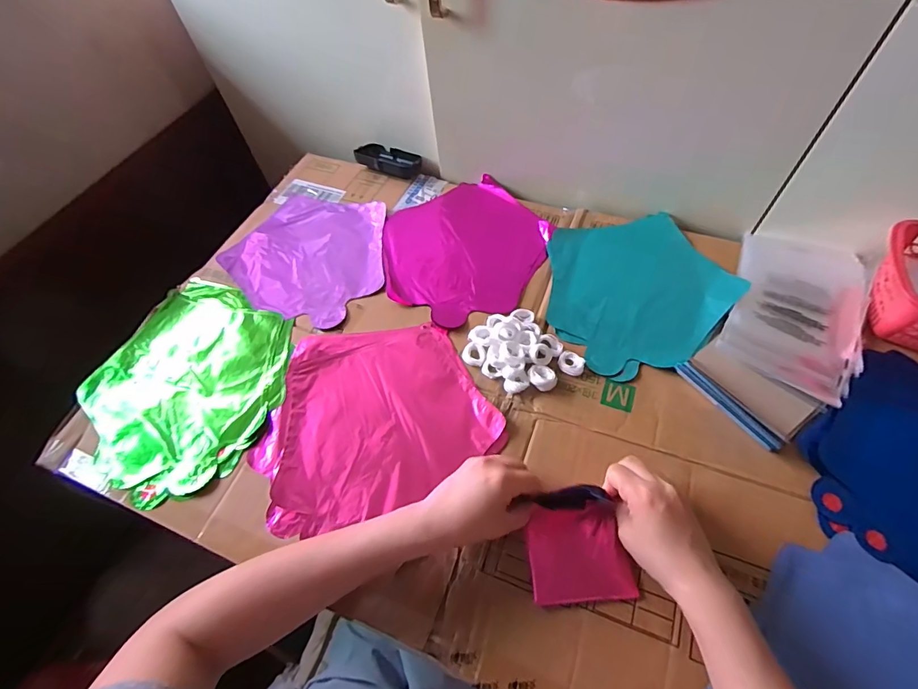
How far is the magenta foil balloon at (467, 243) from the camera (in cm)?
61.6
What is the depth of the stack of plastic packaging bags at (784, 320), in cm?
51.1
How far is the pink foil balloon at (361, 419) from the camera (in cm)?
48.9
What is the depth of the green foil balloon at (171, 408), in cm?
52.2
